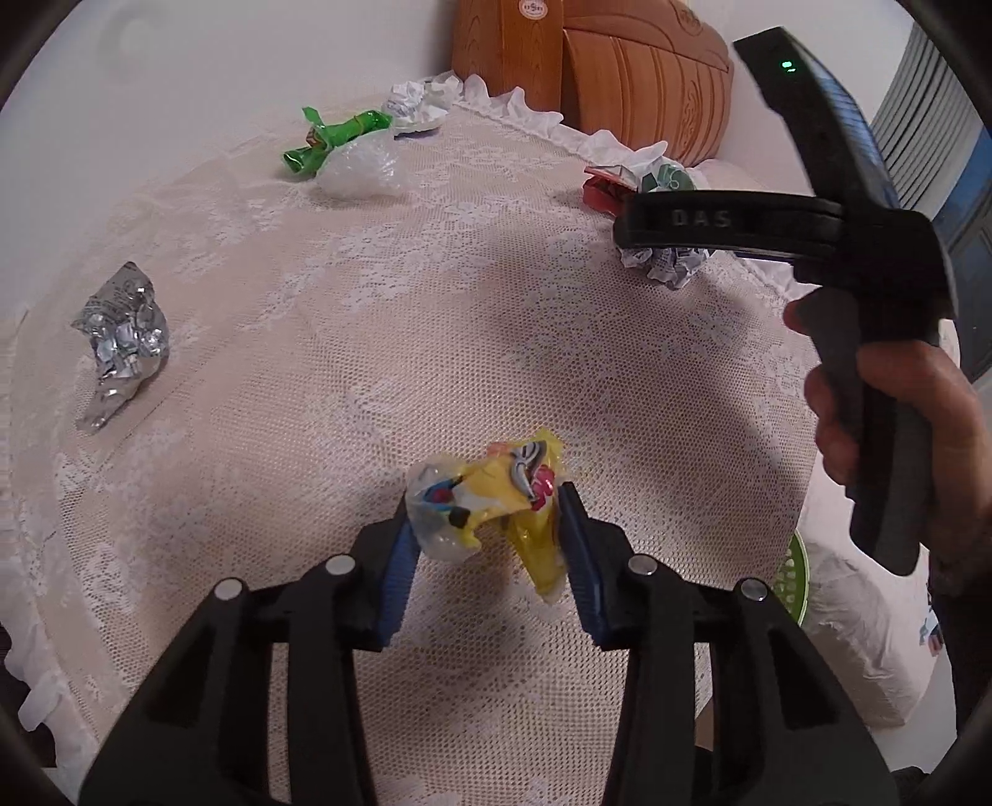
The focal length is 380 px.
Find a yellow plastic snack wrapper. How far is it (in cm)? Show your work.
Location: (452, 496)
Edges: (409, 518), (555, 514)
Apparent span = √((555 − 409)² + (518 − 514)²) = 146 px
Actual span ≈ 4.2 cm
Depth = focal length × actual span / apparent span = 380 × 4.2 / 146 = 10.9 cm
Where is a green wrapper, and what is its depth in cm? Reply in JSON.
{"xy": [325, 138], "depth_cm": 21.6}
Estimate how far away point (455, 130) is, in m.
0.31
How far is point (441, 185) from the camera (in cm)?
25.5
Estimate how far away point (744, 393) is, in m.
0.19
